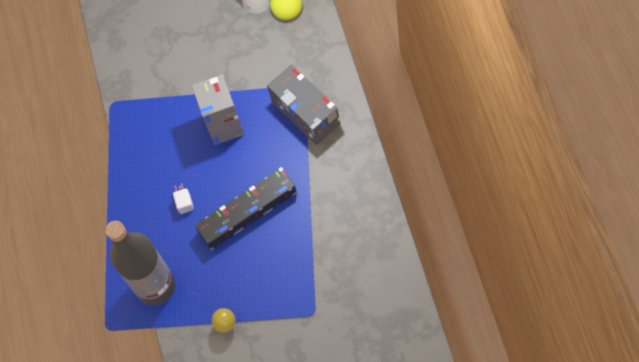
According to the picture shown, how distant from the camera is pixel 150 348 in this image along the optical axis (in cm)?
302.6

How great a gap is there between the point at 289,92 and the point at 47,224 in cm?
114.2

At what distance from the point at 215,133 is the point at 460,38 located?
0.494 meters

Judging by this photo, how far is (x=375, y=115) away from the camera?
10.543 ft

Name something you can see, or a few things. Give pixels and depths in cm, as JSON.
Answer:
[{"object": "box", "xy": [246, 208], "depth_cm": 225.1}, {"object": "ball", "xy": [223, 320], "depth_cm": 216.7}]

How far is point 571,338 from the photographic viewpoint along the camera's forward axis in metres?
2.044

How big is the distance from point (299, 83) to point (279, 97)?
0.047m

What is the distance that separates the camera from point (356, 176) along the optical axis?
2.298m

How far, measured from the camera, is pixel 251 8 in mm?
2442

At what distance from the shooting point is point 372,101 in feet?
10.596

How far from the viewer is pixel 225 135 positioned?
232.7 centimetres

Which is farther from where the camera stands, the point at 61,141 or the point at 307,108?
the point at 61,141

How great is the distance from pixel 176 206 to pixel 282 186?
20.4 centimetres

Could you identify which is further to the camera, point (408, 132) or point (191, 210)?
point (408, 132)

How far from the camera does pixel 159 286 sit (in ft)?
7.103

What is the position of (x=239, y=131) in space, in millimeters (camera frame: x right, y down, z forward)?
(-154, -95, 2332)

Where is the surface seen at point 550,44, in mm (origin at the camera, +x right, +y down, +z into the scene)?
(617, -366, 3244)

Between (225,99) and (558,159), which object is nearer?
(558,159)
